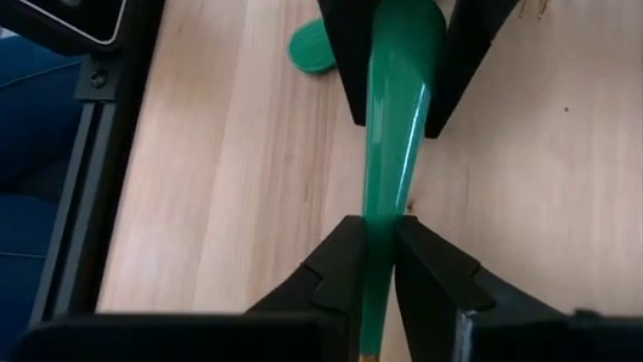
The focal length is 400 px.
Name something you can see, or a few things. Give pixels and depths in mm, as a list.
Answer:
- handle [378, 194]: 99 mm

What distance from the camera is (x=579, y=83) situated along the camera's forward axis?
11.4 centimetres

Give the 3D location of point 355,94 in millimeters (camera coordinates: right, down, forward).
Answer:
(10, -26, 116)

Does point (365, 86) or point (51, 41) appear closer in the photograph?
point (365, 86)

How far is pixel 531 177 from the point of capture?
0.377 ft

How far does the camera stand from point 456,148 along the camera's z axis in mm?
124

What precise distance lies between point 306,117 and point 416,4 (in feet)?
0.185

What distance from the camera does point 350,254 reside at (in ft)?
0.260

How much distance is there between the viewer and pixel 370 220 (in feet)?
0.325

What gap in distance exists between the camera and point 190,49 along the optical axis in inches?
6.80

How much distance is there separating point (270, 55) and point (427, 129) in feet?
0.238

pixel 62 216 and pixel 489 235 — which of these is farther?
pixel 62 216

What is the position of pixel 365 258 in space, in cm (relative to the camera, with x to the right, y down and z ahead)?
(1.0, 1.8, 9.1)

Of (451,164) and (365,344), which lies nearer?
(365,344)

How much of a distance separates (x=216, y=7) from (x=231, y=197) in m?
0.084

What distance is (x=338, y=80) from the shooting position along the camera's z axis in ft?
0.473

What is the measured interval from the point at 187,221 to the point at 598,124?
0.144 meters

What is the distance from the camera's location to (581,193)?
10.9 cm
